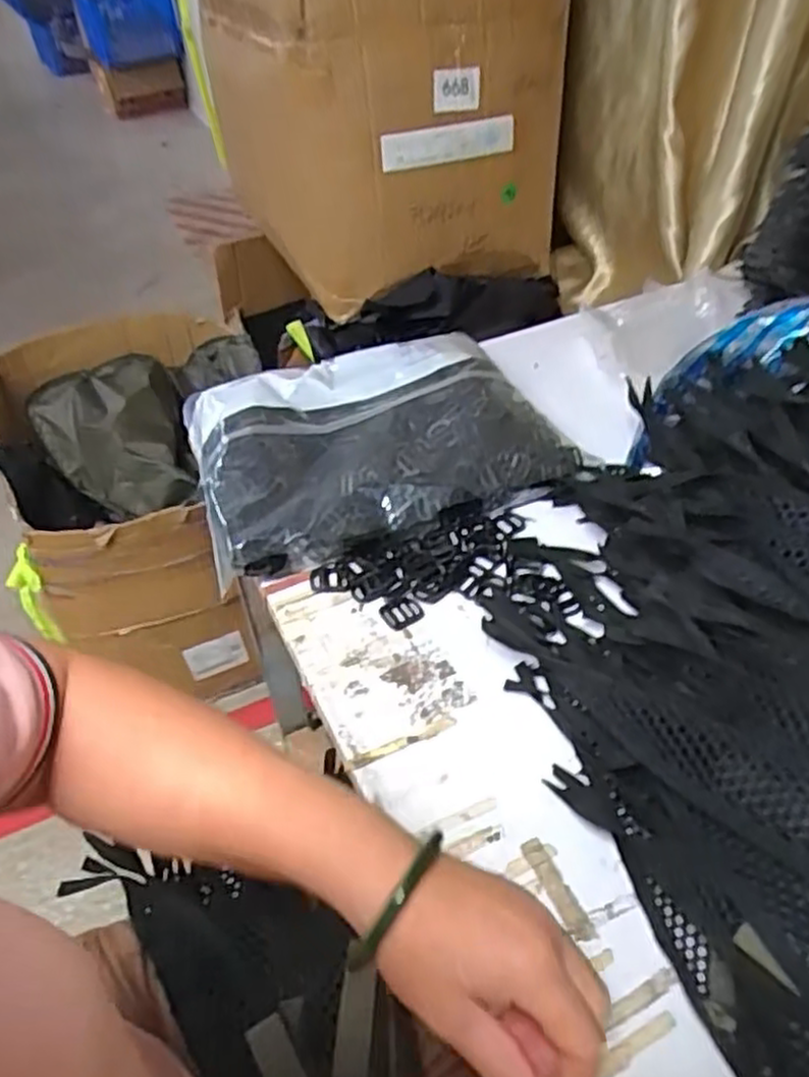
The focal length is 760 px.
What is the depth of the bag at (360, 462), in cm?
75.7
